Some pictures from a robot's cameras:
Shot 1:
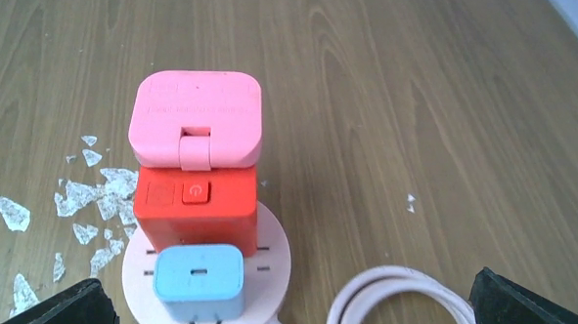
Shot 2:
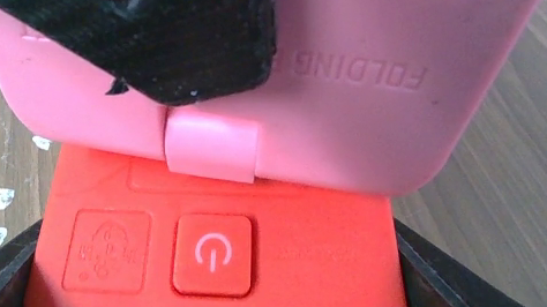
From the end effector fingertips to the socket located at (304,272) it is 0.030 meters.
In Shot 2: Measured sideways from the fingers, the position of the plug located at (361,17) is 0.016 meters to the right.
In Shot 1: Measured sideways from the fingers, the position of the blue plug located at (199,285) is 0.044 meters to the left.
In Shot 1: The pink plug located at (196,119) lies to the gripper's left.
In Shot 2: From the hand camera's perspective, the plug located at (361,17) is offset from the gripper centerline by 0.057 meters up.
